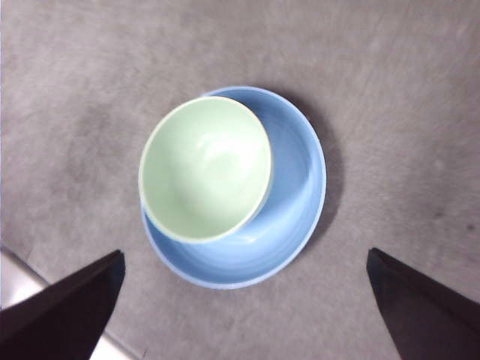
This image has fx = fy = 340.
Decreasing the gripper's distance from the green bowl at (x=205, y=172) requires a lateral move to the left.
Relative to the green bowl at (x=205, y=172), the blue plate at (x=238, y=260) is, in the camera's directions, 0.036m to the right, 0.087m down and 0.030m back.
